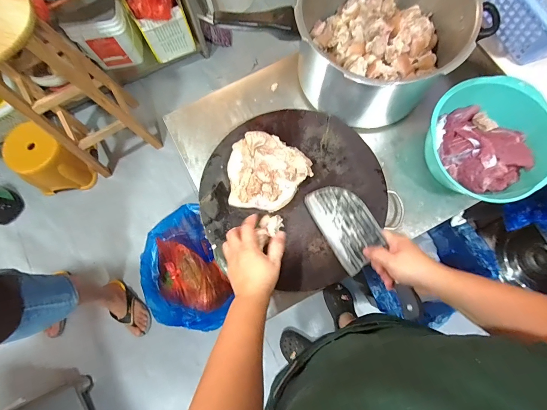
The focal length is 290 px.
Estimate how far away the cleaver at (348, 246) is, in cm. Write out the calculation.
Edge pixels: (324, 187), (406, 319)
Actual size ≈ 25.8 cm
Size in pixels = sqrt((406 - 324)^2 + (319 - 187)^2) = 155 px
Depth = focal length * actual size / size in pixels = 290 * 25.8 / 155 = 48.3 cm
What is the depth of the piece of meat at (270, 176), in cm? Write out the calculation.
Edge pixels: (227, 172), (313, 172)
Actual size ≈ 15.6 cm
Size in pixels = 313 - 227 = 86 px
Depth = focal length * actual size / size in pixels = 290 * 15.6 / 86 = 52.6 cm
